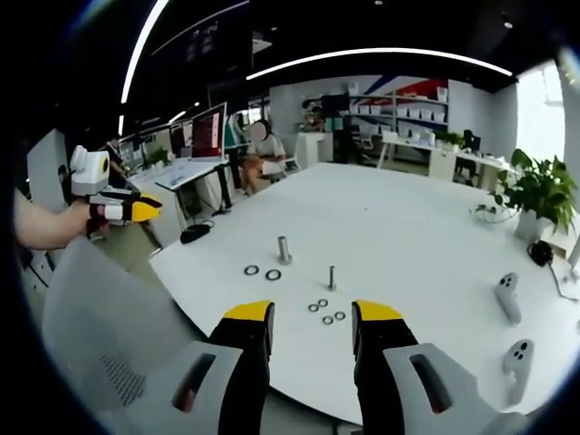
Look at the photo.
lens-to-point (210,198) distance (cm) = 215
closer one (point (159,315), point (450,246)) = point (159,315)
more distant: the thick stud located at (284,250) or point (285,162) = point (285,162)
depth at point (314,226) (cm) = 56
more distant of point (284,233) / point (387,111) = point (387,111)
the thick stud located at (284,250) → point (285,162) length (cm) = 218
point (159,315) / point (387,111) distance (cm) = 573
